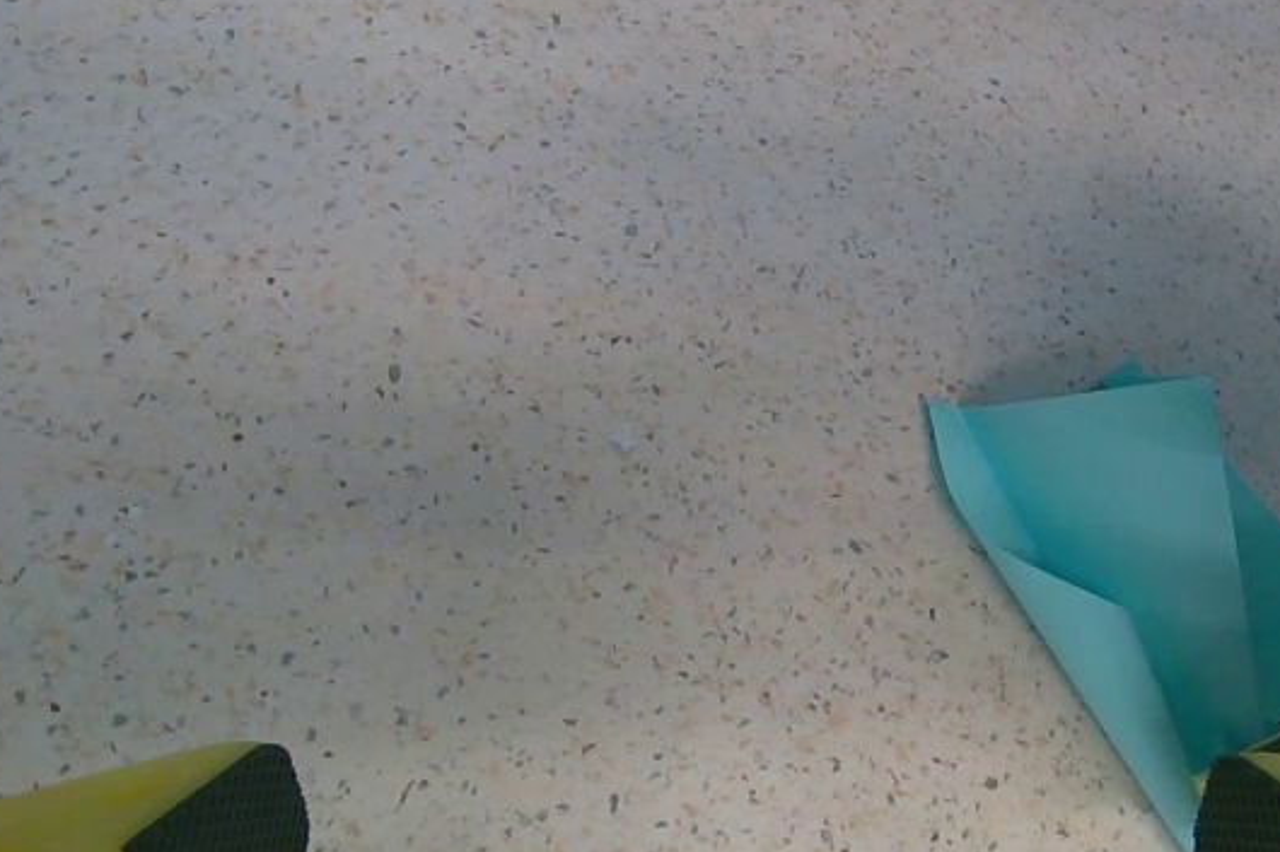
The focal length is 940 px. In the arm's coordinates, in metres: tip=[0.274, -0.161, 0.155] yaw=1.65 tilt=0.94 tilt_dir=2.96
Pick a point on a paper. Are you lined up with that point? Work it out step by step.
Paper: pixel (1179, 607)
Where the gripper would land if it went straight down: (549, 836)
Gap right in the picture ≈ 0.181 m
Gap up in the picture ≈ 0.067 m
Picture right, in the arm's axes = (cos(yaw), sin(yaw)) = (cos(1.65), sin(1.65)) = (-0.079, 0.997)
Picture up, in the arm's axes = (-sin(yaw), cos(yaw)) = (-0.997, -0.079)
Move = gap right × picture right + gap up × picture up = 0.181 × (-0.079, 0.997) + 0.067 × (-0.997, -0.079) = (-0.081, 0.175) m
Target = tip + move = (0.274, -0.161) + (-0.081, 0.175) = (0.193, 0.014) m
Distance to move = √((-0.081)² + 0.175²) = 0.193 m
Lined up (within 0.02 m)? 0.193 ≥ 0.02, so no
